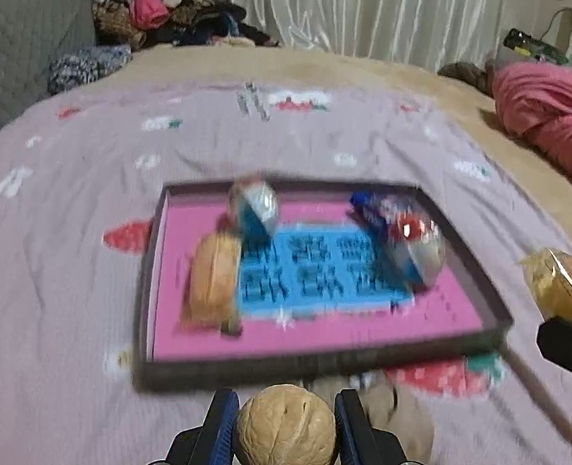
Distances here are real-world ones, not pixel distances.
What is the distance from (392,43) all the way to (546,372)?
2.71 meters

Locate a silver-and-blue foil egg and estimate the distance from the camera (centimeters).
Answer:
(256, 208), 35.0 centimeters

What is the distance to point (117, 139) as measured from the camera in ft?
1.78

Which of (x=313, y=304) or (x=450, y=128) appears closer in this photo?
(x=313, y=304)

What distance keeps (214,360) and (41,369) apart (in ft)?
0.46

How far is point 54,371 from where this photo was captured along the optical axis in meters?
0.23

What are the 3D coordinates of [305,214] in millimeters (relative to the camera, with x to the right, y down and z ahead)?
(21, -21, 422)

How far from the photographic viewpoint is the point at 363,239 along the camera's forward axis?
396mm

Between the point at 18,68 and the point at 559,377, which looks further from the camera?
the point at 18,68

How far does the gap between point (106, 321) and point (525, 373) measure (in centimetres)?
35.7

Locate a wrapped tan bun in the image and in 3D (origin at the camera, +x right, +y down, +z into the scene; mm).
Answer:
(214, 284), at (-56, 40, 288)

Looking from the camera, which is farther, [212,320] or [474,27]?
[474,27]

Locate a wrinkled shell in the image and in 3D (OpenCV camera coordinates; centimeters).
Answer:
[285,437], at (0.0, 5.3, 8.9)

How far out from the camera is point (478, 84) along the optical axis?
146.1 cm

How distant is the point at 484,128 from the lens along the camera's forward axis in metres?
0.87

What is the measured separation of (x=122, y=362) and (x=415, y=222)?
27.7 centimetres

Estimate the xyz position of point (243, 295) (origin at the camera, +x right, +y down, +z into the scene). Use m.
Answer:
(-0.036, 0.053, 0.316)

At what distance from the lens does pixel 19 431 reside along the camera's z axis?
182 mm

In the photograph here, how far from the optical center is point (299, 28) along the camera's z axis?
2.22 meters

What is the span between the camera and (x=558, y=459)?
188 millimetres
